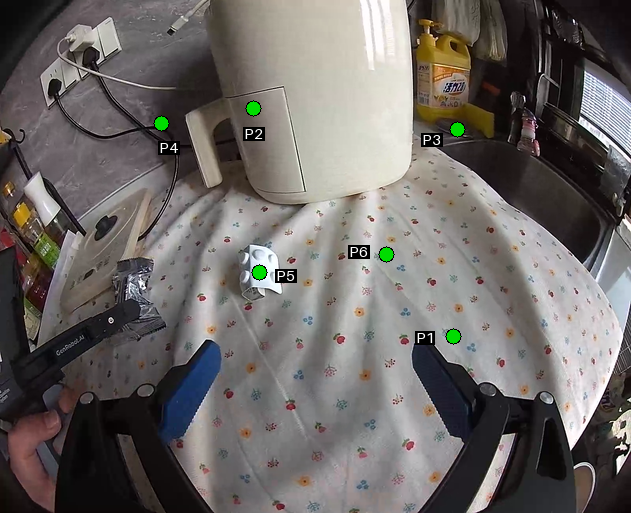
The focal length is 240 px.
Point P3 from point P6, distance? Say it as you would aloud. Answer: Fifteen inches.
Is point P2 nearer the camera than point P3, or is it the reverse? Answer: Point P2.
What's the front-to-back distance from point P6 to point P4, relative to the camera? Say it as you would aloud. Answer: Four inches.
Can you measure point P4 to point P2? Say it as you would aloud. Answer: Eleven inches.
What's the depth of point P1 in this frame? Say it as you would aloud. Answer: Six inches.
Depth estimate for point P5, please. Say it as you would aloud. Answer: Seven inches.
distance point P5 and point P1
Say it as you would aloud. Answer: Six inches.
